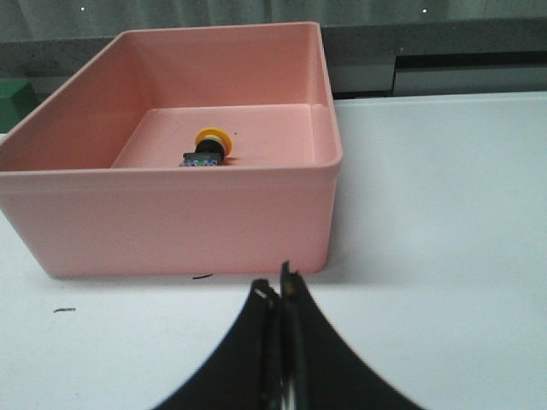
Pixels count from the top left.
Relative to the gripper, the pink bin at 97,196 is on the left.
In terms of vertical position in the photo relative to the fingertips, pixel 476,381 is further down.
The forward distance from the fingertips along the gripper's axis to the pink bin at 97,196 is 6 in.
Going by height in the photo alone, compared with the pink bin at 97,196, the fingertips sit lower.
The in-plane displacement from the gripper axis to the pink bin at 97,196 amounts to 5 in left and 1 in down.
